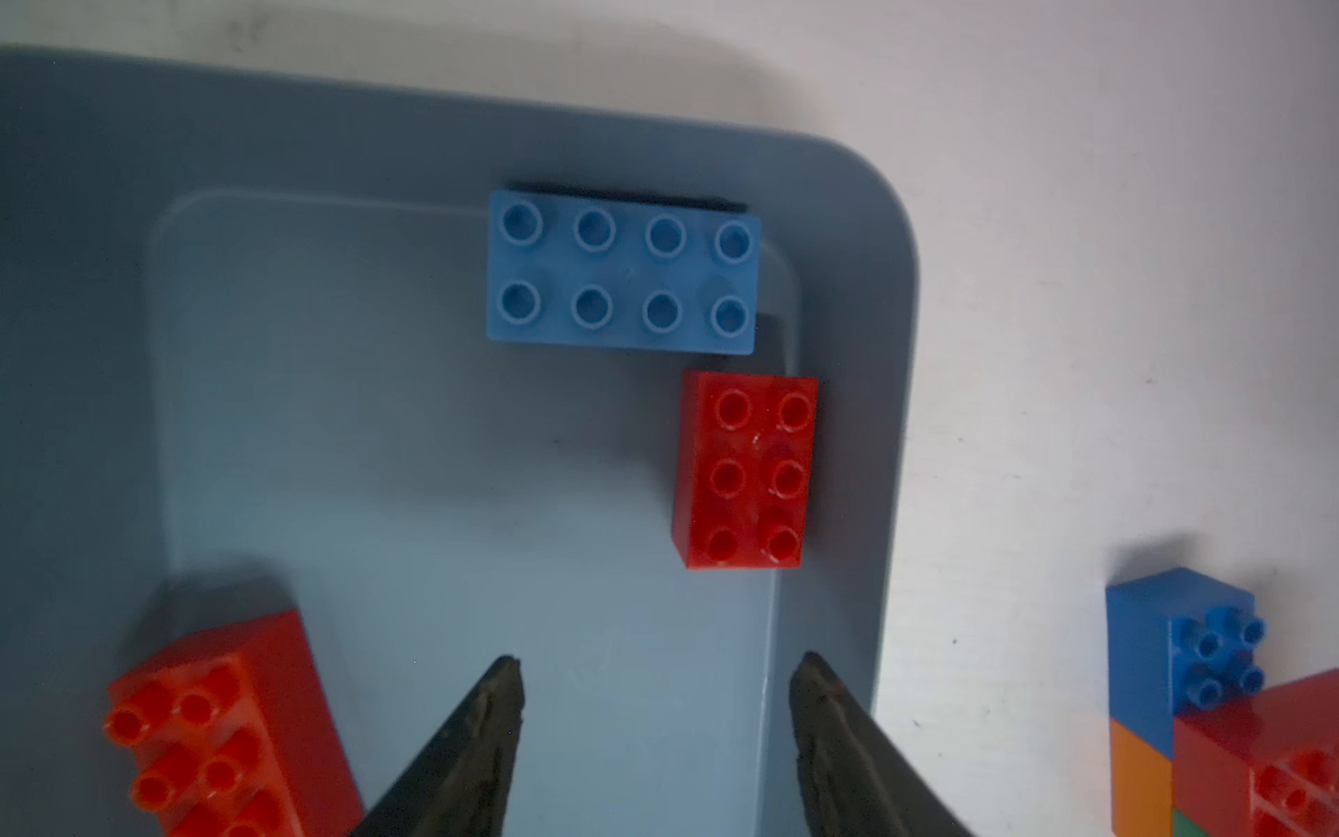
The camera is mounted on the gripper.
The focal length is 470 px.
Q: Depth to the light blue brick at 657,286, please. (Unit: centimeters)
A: Close to 11.1 cm.
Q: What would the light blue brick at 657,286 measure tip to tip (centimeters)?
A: Probably 6.2 cm.
